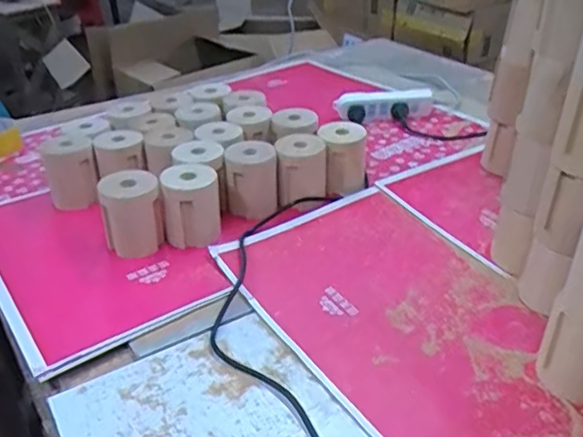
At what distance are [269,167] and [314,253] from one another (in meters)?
0.148

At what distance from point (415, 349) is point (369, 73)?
93.9 centimetres

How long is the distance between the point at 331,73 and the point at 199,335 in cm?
91.9

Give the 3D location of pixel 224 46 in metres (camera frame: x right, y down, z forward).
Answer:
(-0.232, -0.599, 1.950)

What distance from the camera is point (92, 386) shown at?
24.11 inches

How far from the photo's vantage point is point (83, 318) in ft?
3.328

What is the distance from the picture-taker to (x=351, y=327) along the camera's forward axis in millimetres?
685

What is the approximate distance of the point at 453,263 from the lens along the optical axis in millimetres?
784

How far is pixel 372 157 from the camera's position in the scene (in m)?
1.033

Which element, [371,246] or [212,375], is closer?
[212,375]

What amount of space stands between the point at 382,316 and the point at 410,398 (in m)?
0.123

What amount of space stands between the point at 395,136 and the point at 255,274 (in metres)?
0.490

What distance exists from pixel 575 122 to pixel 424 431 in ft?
1.138

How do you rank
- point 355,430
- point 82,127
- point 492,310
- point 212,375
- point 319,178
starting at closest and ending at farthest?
point 355,430
point 212,375
point 492,310
point 319,178
point 82,127

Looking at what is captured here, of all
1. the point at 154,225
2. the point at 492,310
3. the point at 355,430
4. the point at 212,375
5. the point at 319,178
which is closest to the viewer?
the point at 355,430

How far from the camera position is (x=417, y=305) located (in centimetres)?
71.4

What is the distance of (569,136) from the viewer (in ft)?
1.892

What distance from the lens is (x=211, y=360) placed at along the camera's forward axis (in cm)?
64.1

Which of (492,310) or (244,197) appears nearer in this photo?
(492,310)

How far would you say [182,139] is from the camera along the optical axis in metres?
0.891

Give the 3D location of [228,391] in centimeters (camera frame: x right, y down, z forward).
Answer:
(-6.8, 18.8, 60.8)

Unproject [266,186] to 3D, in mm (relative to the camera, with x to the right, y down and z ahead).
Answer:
(-38, -48, 850)
